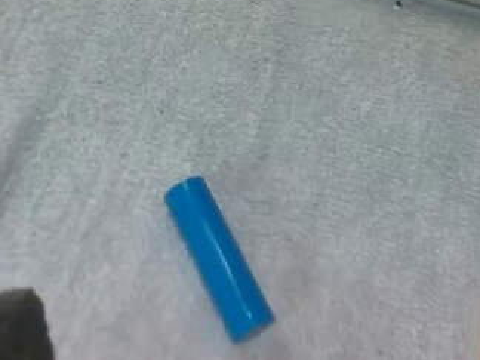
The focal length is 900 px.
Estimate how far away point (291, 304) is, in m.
0.348
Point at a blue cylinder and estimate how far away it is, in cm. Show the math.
Location: (225, 271)
Edge pixels: (180, 182), (255, 333)
Size in the image = √((255 - 180)² + (333 - 182)²) = 169 px
Real size ≈ 6.5 cm
Distance from the camera = focal length · real size / size in the image = 900 · 6.5 / 169 = 34.6 cm
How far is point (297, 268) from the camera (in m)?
0.355
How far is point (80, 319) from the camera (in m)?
0.337
